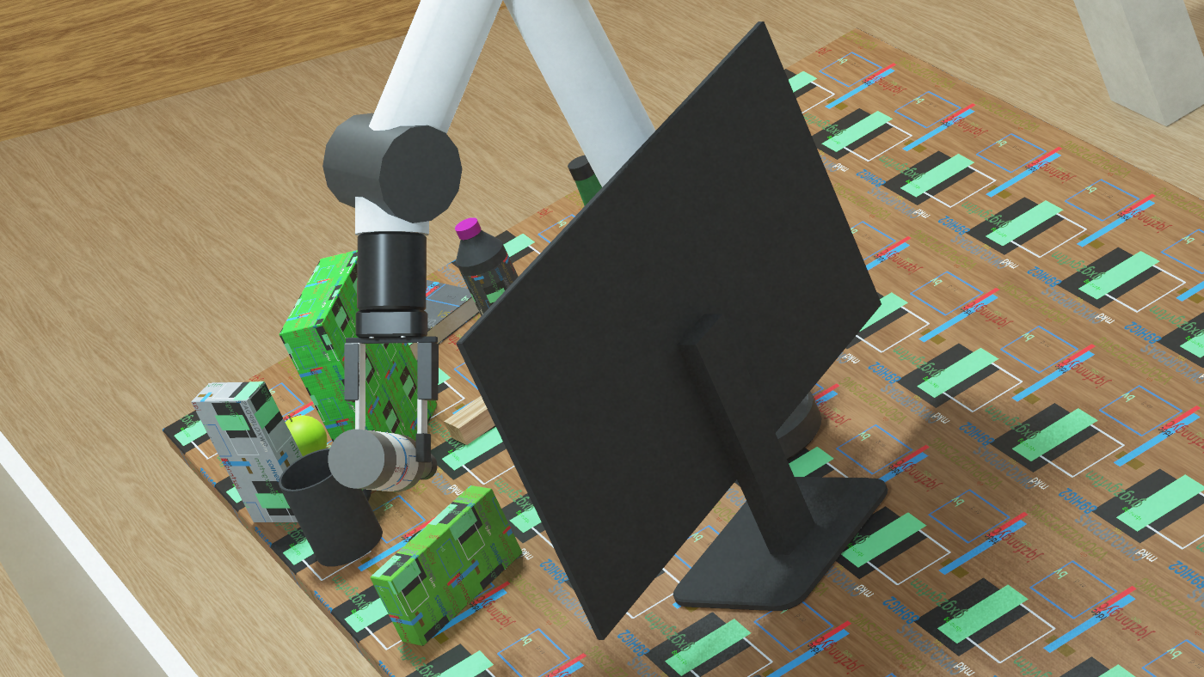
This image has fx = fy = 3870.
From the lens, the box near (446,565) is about 4.22 m away.
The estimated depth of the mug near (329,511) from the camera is 4.40 m.
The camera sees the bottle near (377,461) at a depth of 3.89 m.
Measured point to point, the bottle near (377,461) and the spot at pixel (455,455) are 0.66 m apart.
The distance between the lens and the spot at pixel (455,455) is 4.55 m.
